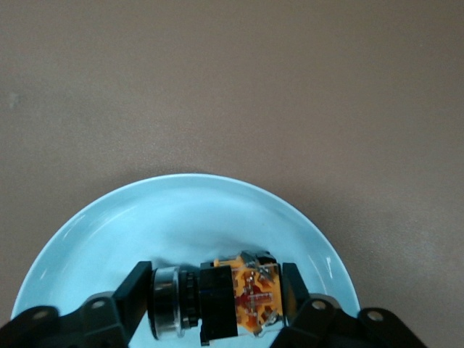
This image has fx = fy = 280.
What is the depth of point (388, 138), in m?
0.173
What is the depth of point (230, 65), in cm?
16.9
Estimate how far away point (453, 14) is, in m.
0.177
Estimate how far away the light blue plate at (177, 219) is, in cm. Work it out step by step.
Real span ~ 14.8 cm
Edges: (46, 245), (329, 244)
Span in the image = sqrt((329 - 46)**2 + (245 - 244)**2) = 283 px
Depth = focal length * real span / span in the image = 280 * 14.8 / 283 = 14.6 cm
